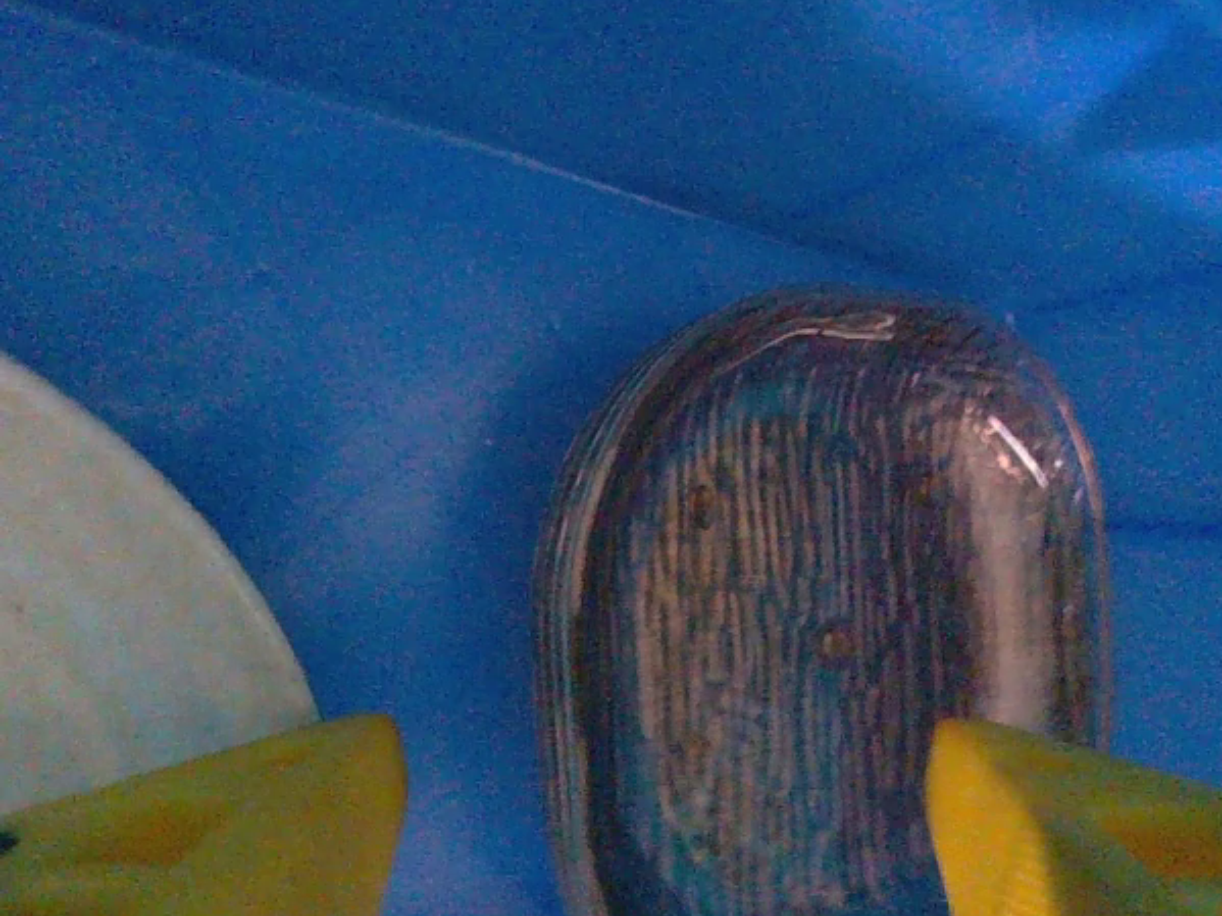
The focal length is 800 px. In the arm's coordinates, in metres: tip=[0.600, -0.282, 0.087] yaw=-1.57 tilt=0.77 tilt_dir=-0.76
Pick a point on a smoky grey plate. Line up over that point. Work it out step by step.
Smoky grey plate: pixel (817, 592)
Where the gripper would land: (533, 698)
Offset right in the picture ≈ 0.065 m
Offset up in the picture ≈ 0.012 m
Picture right, in the arm's axes = (cos(yaw), sin(yaw)) = (cos(-1.57), sin(-1.57)) = (0.001, -1.000)
Picture up, in the arm's axes = (-sin(yaw), cos(yaw)) = (1.000, 0.001)
Move = offset right · picture right + offset up · picture up = 0.065 · (0.001, -1.000) + 0.012 · (1.000, 0.001) = (0.012, -0.065) m
Goal = tip + move = (0.600, -0.282) + (0.012, -0.065) = (0.612, -0.347) m
Distance to move = √(0.012² + (-0.065)²) = 0.066 m
Already lined up (within 0.02 m)? 0.066 ≥ 0.02, so no
